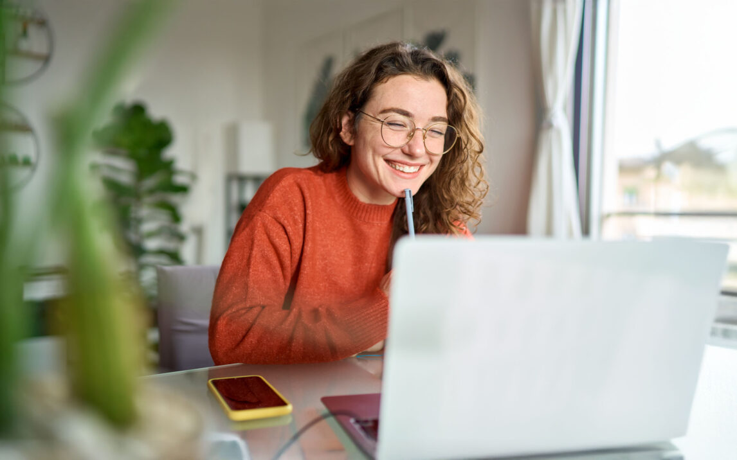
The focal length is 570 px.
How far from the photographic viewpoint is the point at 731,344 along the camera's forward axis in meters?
1.97

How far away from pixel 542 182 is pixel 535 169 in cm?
8

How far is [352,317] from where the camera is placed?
1.12m

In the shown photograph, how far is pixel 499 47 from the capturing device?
123 inches

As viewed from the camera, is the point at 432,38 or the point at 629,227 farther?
the point at 432,38

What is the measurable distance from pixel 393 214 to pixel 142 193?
3.31 m

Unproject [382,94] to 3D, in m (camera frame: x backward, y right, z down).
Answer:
(-1.36, 0.03, -0.32)

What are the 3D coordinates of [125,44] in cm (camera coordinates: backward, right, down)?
(-20, -9, -7)

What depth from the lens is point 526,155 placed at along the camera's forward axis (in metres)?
3.13

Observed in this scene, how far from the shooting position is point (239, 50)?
5238mm

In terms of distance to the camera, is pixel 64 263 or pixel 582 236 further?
pixel 582 236

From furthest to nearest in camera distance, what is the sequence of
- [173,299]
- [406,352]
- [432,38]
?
[432,38] → [173,299] → [406,352]

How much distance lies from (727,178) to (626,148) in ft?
1.66

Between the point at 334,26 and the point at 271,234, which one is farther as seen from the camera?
the point at 334,26

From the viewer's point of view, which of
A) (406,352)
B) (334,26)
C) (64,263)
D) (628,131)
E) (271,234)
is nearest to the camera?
(64,263)

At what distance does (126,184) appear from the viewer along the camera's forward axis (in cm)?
423

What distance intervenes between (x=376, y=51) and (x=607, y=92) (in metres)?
1.87

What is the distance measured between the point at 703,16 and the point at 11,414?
2.92 metres

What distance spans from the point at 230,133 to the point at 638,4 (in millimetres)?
3488

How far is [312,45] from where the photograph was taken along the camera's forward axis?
4.61m

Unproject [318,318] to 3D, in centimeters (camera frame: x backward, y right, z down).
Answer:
(-117, -10, 18)

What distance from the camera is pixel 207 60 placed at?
504 centimetres

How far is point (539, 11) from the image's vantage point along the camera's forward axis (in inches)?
115
